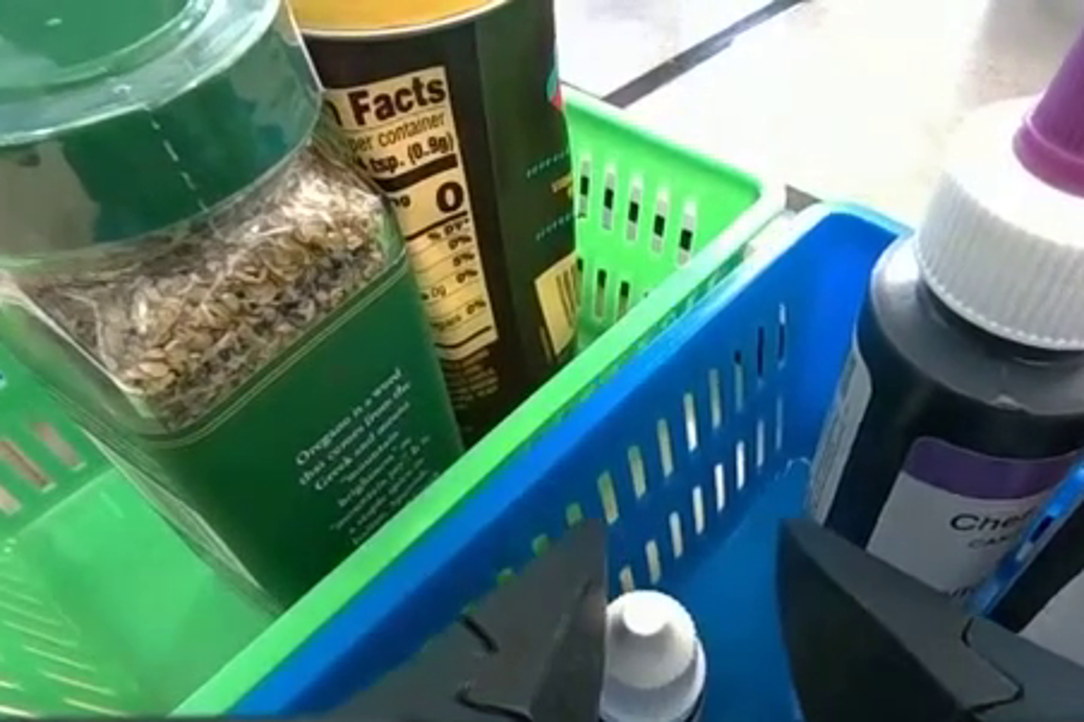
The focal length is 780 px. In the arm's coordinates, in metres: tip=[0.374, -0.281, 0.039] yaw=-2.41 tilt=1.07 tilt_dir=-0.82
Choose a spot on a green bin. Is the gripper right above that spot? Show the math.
Green bin: pixel (15, 576)
Going straight down, the gripper lands at: (703, 690)
Error right in the image ~ -0.133 m
Error up in the image ~ 0.019 m
Image right, in the arm's axes = (cos(yaw), sin(yaw)) = (cos(-2.41), sin(-2.41)) = (-0.744, -0.668)
Image up, in the arm's axes = (-sin(yaw), cos(yaw)) = (0.668, -0.744)
Move = error right * image right + error up * image up = -0.133 * (-0.744, -0.668) + 0.019 * (0.668, -0.744) = (0.112, 0.075) m
Goal = tip + move = (0.374, -0.281) + (0.112, 0.075) = (0.486, -0.206) m
Length of the move = sqrt(0.112**2 + 0.075**2) = 0.135 m
Lined up (within 0.02 m)? 0.135 >= 0.02, so no
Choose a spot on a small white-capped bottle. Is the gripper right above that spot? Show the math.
Small white-capped bottle: pixel (651, 680)
Going straight down, the gripper lands at: (703, 690)
Error right in the image ~ -0.008 m
Error up in the image ~ -0.014 m
Image right, in the arm's axes = (cos(yaw), sin(yaw)) = (cos(-2.41), sin(-2.41)) = (-0.744, -0.668)
Image up, in the arm's axes = (-sin(yaw), cos(yaw)) = (0.668, -0.744)
Move = error right * image right + error up * image up = -0.008 * (-0.744, -0.668) + (-0.014) * (0.668, -0.744) = (-0.003, 0.016) m
Goal = tip + move = (0.374, -0.281) + (-0.003, 0.016) = (0.371, -0.265) m
Length of the move = sqrt((-0.003)**2 + 0.016**2) = 0.016 m
Lined up (within 0.02 m)? 0.016 < 0.02, so yes
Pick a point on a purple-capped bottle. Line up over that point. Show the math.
Purple-capped bottle: pixel (998, 361)
Going straight down, the gripper lands at: (703, 690)
Error right in the image ~ 0.032 m
Error up in the image ~ 0.006 m
Image right, in the arm's axes = (cos(yaw), sin(yaw)) = (cos(-2.41), sin(-2.41)) = (-0.744, -0.668)
Image up, in the arm's axes = (-sin(yaw), cos(yaw)) = (0.668, -0.744)
Move = error right * image right + error up * image up = 0.032 * (-0.744, -0.668) + 0.006 * (0.668, -0.744) = (-0.020, -0.026) m
Goal = tip + move = (0.374, -0.281) + (-0.020, -0.026) = (0.354, -0.307) m
Length of the move = sqrt((-0.020)**2 + (-0.026)**2) = 0.033 m
Lined up already (within 0.02 m)? 0.033 >= 0.02, so no
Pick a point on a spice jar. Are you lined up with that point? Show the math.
Spice jar: pixel (161, 289)
Going straight down, the gripper lands at: (703, 690)
Error right in the image ~ -0.058 m
Error up in the image ~ 0.006 m
Image right, in the arm's axes = (cos(yaw), sin(yaw)) = (cos(-2.41), sin(-2.41)) = (-0.744, -0.668)
Image up, in the arm's axes = (-sin(yaw), cos(yaw)) = (0.668, -0.744)
Move = error right * image right + error up * image up = -0.058 * (-0.744, -0.668) + 0.006 * (0.668, -0.744) = (0.047, 0.034) m
Goal = tip + move = (0.374, -0.281) + (0.047, 0.034) = (0.421, -0.247) m
Length of the move = sqrt(0.047**2 + 0.034**2) = 0.058 m
Lined up (within 0.02 m)? 0.058 >= 0.02, so no
